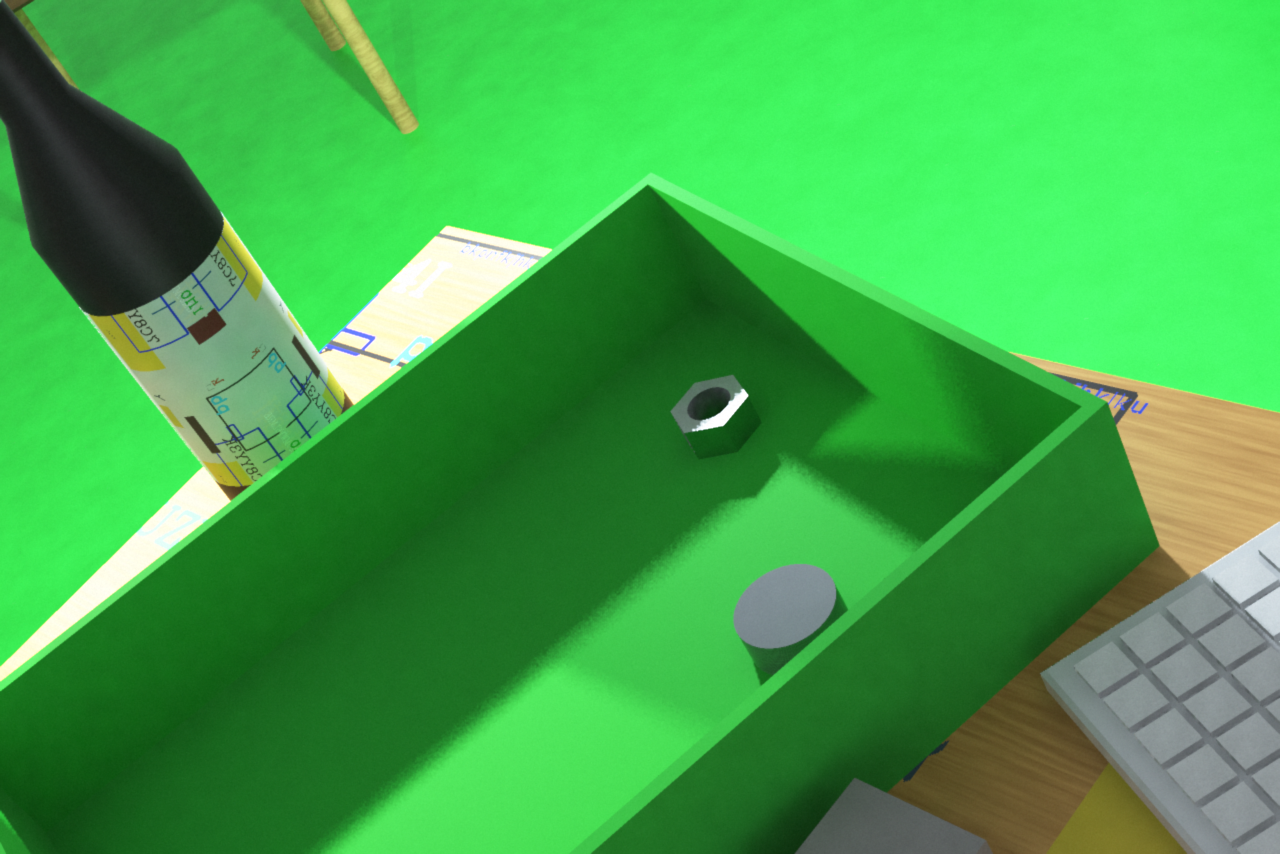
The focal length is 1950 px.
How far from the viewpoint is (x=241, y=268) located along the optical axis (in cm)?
87.6

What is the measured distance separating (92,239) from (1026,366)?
0.396 metres

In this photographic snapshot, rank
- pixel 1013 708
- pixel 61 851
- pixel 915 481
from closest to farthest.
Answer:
pixel 1013 708
pixel 915 481
pixel 61 851

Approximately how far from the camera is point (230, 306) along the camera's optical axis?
0.869 metres

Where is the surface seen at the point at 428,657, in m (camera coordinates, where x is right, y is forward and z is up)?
(-0.090, 0.835, -0.099)

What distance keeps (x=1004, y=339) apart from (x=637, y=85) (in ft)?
2.748

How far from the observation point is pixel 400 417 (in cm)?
87.3

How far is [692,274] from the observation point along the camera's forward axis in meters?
0.929

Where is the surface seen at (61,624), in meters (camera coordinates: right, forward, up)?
(-0.288, 0.973, -0.098)

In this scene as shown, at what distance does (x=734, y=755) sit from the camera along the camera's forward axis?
2.094 ft

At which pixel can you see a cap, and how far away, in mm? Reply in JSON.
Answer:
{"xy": [786, 613], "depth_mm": 740}

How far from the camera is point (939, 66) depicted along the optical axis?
229.4 centimetres

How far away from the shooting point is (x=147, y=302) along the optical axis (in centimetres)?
84.9

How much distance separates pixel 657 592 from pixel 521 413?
14.1 cm

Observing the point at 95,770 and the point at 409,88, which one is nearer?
the point at 95,770

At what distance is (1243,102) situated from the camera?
2008mm

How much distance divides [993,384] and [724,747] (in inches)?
7.18

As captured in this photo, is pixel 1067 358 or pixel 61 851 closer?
pixel 61 851
